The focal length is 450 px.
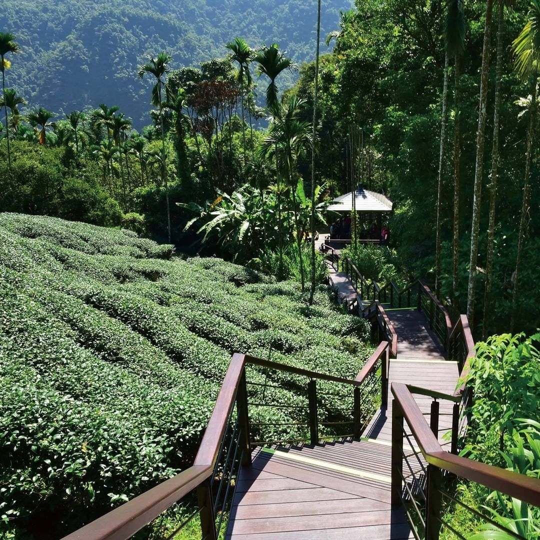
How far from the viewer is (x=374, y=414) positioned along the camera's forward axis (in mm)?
6762

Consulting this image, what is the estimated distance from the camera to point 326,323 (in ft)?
40.4

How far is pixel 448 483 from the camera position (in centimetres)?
470

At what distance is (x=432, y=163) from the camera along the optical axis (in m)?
14.0

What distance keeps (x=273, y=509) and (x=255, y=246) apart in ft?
60.2

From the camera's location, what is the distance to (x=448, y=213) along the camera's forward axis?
14.8 metres

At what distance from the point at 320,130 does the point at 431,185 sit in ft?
80.7

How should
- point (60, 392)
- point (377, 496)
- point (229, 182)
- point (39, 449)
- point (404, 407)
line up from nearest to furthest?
point (404, 407) → point (377, 496) → point (39, 449) → point (60, 392) → point (229, 182)

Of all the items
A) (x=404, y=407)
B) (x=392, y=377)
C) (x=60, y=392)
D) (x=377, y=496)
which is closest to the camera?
(x=404, y=407)

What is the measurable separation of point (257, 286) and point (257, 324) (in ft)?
14.6

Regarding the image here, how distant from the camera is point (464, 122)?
12.7 meters

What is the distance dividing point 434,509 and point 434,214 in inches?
536

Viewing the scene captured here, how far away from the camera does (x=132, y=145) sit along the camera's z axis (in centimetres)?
4019

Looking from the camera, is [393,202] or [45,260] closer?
[45,260]

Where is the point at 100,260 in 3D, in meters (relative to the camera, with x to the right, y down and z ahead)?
(-5.79, -0.33, 15.35)

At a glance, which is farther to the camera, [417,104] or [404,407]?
[417,104]

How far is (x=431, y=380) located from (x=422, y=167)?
8.61 meters

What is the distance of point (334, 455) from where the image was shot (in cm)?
443

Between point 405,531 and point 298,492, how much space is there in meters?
0.78

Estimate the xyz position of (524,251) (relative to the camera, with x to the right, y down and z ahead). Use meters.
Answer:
(6.79, -0.50, 11.99)

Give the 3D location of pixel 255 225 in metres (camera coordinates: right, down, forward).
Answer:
(-0.68, -2.07, 20.77)

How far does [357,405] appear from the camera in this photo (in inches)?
226

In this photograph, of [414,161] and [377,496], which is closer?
[377,496]
